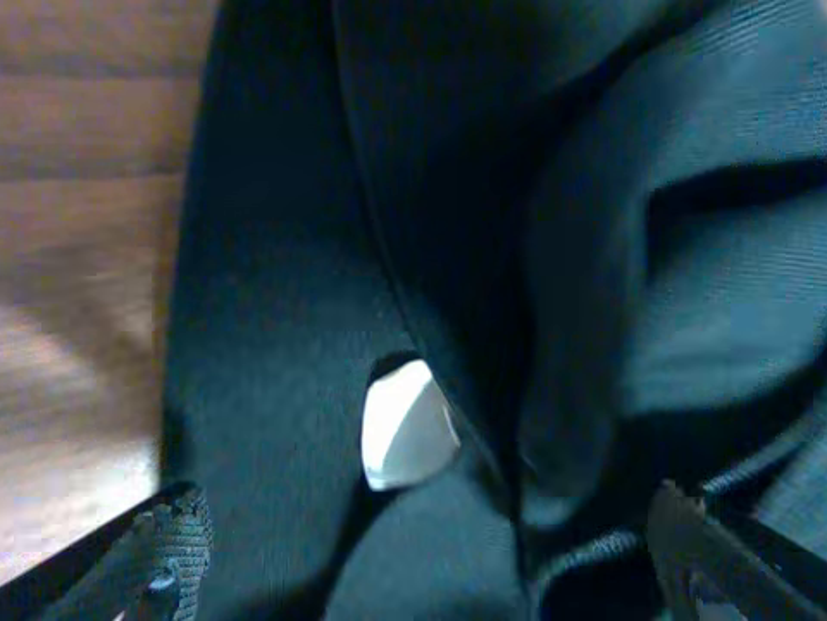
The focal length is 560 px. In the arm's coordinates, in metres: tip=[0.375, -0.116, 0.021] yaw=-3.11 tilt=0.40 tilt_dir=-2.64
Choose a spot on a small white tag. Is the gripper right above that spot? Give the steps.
Small white tag: pixel (407, 425)
Going straight down, the gripper lands at: (387, 443)
Error right in the image ≈ 0.004 m
Error up in the image ≈ 0.004 m
Image right, in the arm's axes = (cos(yaw), sin(yaw)) = (cos(-3.11), sin(-3.11)) = (-1.000, -0.032)
Image up, in the arm's axes = (-sin(yaw), cos(yaw)) = (0.032, -1.000)
Move = error right × image right + error up × image up = 0.004 × (-1.000, -0.032) + 0.004 × (0.032, -1.000) = (-0.004, -0.004) m
New position = tip + move = (0.375, -0.116) + (-0.004, -0.004) = (0.371, -0.120) m
Length of the move = √((-0.004)² + (-0.004)²) = 0.006 m
Lined up (within 0.02 m)? 0.006 < 0.02, so yes
